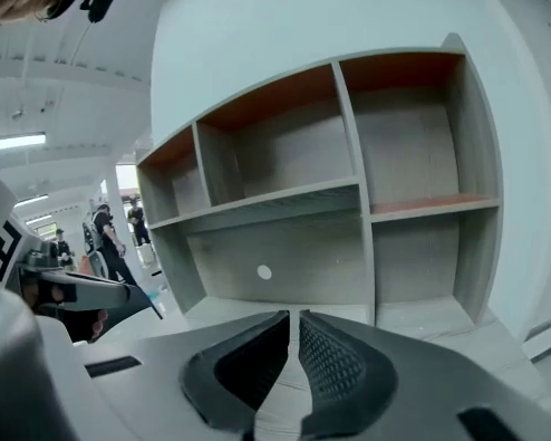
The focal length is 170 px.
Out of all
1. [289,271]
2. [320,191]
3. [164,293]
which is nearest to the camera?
[320,191]

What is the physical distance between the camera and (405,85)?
0.848ft

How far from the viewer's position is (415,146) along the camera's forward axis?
11.41 inches

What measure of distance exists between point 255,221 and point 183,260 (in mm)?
351

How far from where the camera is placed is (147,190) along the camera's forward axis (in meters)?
0.501

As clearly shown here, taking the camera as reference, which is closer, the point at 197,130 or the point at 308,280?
the point at 197,130

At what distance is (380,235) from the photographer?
35.6cm

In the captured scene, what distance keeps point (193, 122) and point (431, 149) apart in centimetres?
54.5

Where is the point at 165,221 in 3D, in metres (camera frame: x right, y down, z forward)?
(-0.321, 0.001, 0.452)

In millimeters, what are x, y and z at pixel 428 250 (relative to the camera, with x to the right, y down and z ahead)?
(372, 72, 311)

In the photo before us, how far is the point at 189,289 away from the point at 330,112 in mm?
736

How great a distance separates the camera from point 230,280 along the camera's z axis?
0.588 meters

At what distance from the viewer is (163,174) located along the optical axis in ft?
1.835

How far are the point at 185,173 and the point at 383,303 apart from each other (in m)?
0.752

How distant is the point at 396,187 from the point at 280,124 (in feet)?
1.059

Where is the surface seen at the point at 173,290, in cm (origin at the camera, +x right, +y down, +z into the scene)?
(-36.7, 24.5, 53.0)

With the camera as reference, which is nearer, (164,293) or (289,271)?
(289,271)

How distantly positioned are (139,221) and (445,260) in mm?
4763

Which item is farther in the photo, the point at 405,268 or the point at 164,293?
the point at 164,293

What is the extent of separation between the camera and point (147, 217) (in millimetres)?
494

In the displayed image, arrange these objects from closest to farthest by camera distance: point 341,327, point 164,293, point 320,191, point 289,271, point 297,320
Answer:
point 341,327, point 320,191, point 297,320, point 289,271, point 164,293

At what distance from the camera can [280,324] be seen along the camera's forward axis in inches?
3.54

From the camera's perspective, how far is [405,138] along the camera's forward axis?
11.63 inches
